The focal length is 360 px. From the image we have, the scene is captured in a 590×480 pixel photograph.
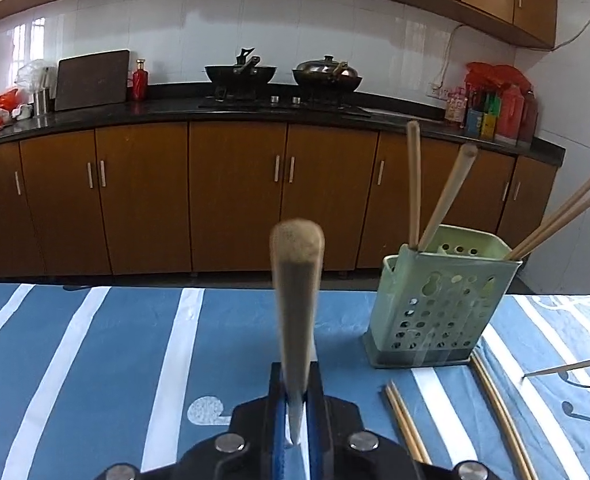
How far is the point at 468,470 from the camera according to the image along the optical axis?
5.6cm

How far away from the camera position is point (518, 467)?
0.764 feet

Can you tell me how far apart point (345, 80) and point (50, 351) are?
1.517 metres

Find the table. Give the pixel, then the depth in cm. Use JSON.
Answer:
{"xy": [67, 373], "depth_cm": 29.0}

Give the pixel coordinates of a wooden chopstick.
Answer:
[297,292]

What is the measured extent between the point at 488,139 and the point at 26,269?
2445mm

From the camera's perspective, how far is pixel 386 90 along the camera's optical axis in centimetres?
187.0

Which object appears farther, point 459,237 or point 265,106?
point 265,106

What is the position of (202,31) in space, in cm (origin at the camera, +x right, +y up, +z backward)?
(-47.0, 110.6, -157.8)

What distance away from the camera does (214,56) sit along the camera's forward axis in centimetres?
164.9

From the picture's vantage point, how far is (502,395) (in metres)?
0.319

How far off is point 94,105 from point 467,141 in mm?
1853

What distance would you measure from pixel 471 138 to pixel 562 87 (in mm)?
849

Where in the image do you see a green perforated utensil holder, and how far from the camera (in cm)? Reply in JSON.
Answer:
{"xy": [435, 303], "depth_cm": 31.8}

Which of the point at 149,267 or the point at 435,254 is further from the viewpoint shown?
the point at 149,267

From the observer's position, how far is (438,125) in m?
1.763

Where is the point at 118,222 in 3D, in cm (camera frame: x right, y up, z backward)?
(-74.5, 9.1, -137.3)

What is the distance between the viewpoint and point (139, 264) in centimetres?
147.8

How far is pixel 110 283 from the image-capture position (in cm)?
149.4

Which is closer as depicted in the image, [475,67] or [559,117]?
[559,117]
